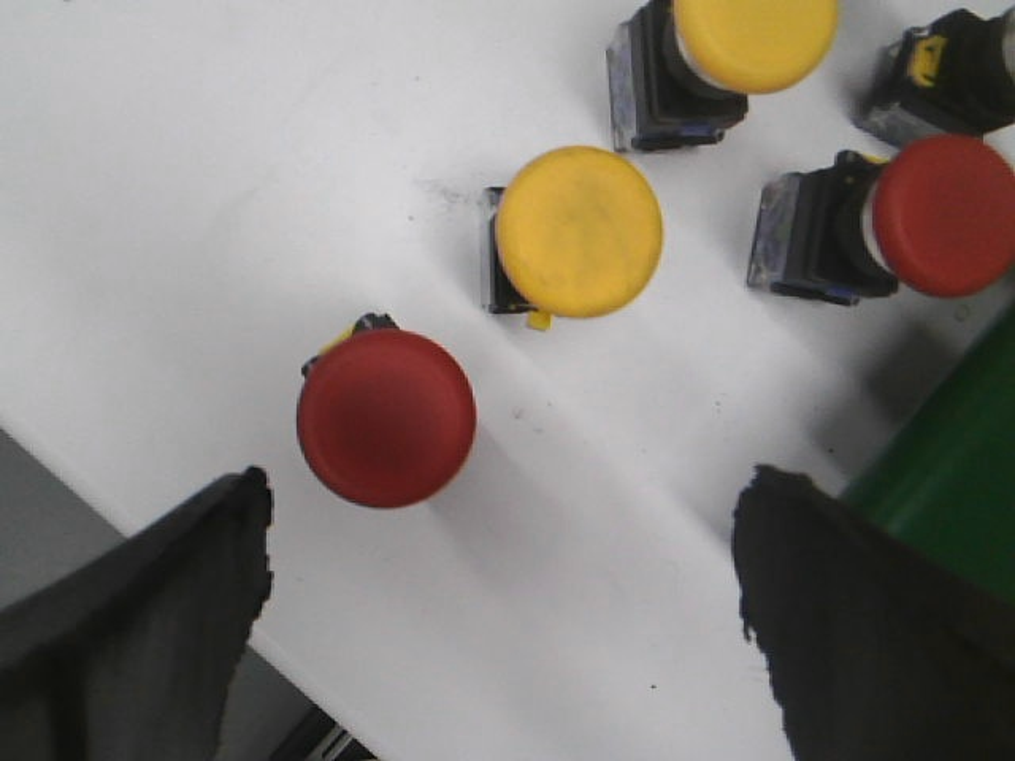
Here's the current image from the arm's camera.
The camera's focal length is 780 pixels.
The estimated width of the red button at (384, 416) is 3.8 cm.
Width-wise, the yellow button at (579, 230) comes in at 3.7 cm.
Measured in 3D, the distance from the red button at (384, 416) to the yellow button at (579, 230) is 5.9 cm.
